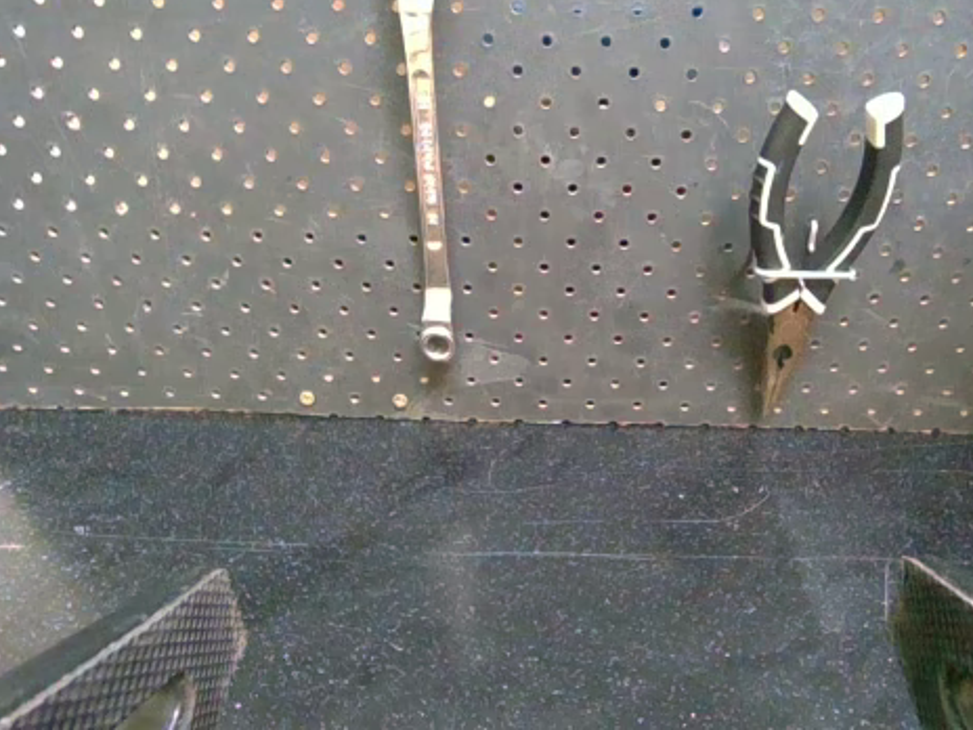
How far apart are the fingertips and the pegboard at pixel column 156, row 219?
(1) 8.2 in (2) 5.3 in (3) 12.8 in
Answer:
3
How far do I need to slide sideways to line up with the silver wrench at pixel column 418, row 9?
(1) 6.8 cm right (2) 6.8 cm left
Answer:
2
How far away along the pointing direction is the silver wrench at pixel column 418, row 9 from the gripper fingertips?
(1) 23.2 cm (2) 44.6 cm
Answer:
1
